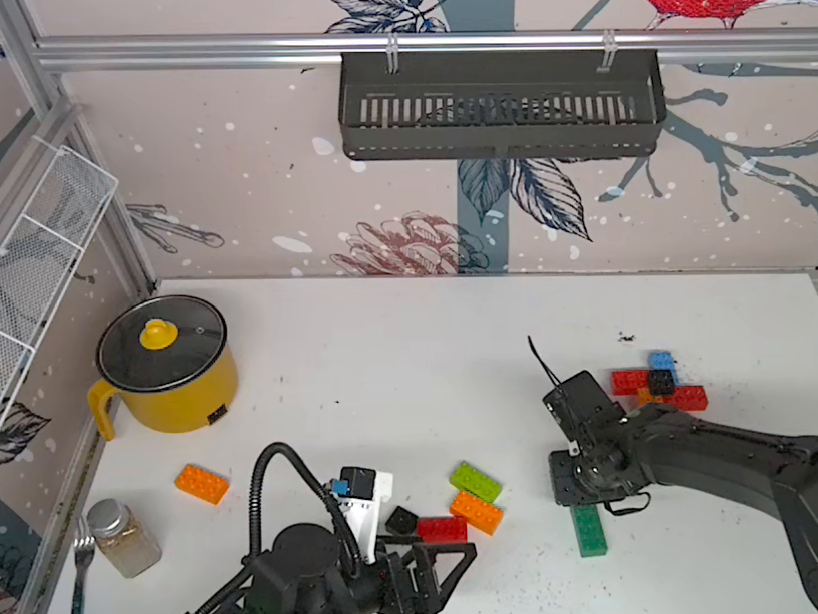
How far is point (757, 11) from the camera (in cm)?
93.5
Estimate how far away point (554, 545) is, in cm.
92.8
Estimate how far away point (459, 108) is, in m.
1.073
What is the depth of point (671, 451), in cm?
65.9
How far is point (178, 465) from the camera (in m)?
1.005
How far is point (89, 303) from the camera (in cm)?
113.9
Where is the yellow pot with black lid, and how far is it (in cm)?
(166, 362), 98.6 cm
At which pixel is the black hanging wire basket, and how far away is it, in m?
(406, 105), 1.078 m
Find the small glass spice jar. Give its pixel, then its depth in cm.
(123, 539), 85.3 cm
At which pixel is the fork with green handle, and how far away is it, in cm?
(82, 550), 92.5 cm
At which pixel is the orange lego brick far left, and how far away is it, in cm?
(214, 490), 96.8 cm
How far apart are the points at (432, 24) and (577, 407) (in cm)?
54.1
